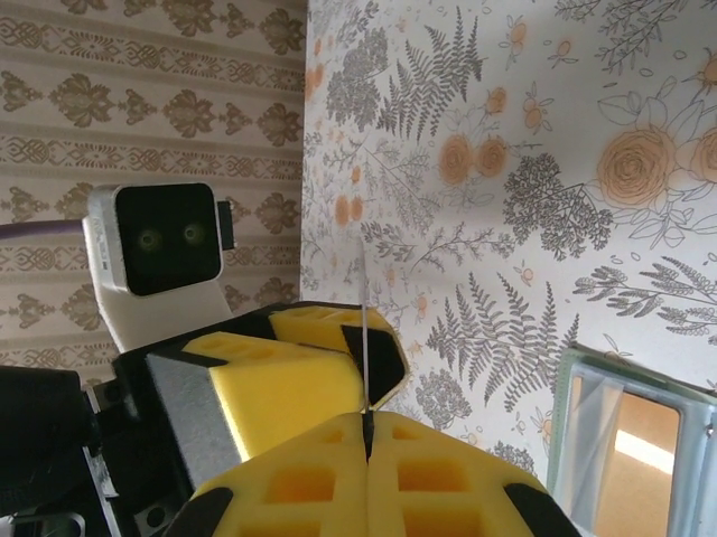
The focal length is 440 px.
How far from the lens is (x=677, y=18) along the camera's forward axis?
208 mm

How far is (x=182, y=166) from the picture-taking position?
64.1 centimetres

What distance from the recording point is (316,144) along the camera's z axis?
0.61m

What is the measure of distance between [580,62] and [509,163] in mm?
74

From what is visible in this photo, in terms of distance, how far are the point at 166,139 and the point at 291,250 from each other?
9.99 inches

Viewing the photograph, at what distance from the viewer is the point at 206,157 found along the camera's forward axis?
2.152 feet

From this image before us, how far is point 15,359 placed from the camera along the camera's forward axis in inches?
22.64

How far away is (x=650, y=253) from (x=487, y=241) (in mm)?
117

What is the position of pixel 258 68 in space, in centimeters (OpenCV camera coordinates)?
(-16.0, -30.8, 67.2)

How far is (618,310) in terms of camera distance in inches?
9.35

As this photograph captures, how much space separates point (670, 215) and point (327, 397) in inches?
7.75

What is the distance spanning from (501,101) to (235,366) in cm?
27.3

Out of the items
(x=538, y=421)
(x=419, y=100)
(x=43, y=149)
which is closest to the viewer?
(x=538, y=421)

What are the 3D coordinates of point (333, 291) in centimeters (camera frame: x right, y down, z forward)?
(-3.7, 3.0, 57.5)

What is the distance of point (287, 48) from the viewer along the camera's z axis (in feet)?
2.26

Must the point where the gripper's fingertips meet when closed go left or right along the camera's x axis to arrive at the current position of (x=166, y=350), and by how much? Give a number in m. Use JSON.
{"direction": "left", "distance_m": 0.063}

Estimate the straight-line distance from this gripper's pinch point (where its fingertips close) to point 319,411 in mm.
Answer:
26

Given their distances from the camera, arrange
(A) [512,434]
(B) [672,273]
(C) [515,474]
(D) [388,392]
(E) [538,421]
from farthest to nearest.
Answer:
(A) [512,434]
(E) [538,421]
(B) [672,273]
(D) [388,392]
(C) [515,474]

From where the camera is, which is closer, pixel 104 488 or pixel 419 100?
pixel 104 488

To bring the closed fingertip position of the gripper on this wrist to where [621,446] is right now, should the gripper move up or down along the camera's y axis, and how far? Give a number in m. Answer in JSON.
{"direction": "down", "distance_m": 0.061}

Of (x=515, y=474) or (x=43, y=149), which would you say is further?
(x=43, y=149)

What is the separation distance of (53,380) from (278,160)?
561mm

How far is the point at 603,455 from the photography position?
0.24 meters

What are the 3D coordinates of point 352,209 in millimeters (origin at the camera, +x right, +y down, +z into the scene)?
(-11, -69, 520)

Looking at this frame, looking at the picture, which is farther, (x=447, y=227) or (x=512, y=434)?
(x=447, y=227)

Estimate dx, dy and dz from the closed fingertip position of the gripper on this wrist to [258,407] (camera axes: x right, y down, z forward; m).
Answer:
(-0.028, 0.001, 0.021)

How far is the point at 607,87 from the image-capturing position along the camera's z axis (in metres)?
0.24
